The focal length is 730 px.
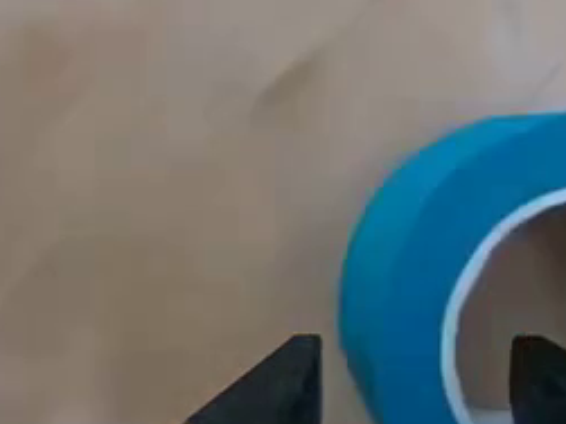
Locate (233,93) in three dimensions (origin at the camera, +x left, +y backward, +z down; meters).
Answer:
(0.007, -0.104, -0.016)

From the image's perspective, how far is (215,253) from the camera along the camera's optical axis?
106 millimetres

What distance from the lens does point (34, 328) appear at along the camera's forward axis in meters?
0.104

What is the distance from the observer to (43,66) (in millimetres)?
101

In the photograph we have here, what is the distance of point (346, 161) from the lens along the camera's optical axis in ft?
0.350

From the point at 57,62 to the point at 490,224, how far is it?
0.061 m

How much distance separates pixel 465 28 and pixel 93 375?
7.4cm

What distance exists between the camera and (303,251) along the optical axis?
10.7cm

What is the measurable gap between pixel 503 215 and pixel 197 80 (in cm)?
4.6

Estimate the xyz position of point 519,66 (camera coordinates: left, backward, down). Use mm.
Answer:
(-36, -108, -22)

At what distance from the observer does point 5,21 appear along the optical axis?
10.0 cm

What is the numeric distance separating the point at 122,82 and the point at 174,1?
0.013 m

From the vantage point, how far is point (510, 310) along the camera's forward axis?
11.3 centimetres

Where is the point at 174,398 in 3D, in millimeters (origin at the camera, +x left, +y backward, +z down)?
(16, -107, 27)

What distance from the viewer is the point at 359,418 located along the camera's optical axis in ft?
0.364

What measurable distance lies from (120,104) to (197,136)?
11 millimetres

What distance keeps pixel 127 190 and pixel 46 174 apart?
0.035ft

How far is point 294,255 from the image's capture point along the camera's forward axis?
107 millimetres
